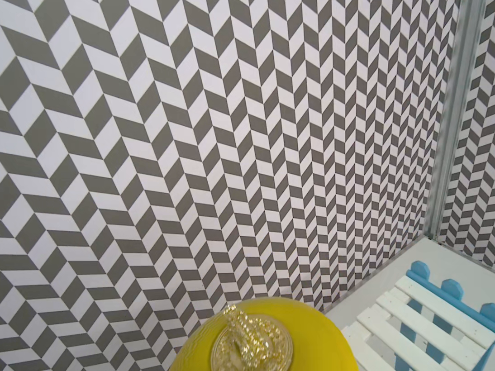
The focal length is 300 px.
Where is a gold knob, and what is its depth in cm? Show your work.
Pixel: (250, 356)
Edge pixels: (213, 344), (289, 365)
Span in the image = √((289 − 213)² + (365 − 344)²) = 79 px
Physical span ≈ 4.6 cm
Distance = focal length × physical span ÷ span in the image = 300 × 4.6 ÷ 79 = 17.5 cm
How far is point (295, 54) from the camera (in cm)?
40.3
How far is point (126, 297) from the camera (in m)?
0.399
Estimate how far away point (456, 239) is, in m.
0.813
